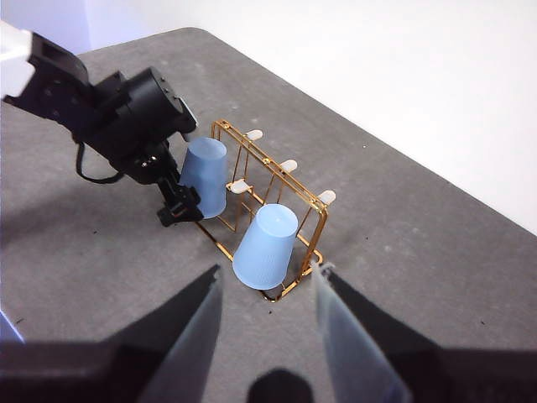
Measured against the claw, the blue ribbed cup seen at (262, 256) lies left.
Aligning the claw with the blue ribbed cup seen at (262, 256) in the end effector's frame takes 2 cm left and 17 cm down.
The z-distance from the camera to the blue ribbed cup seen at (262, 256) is 49 cm.
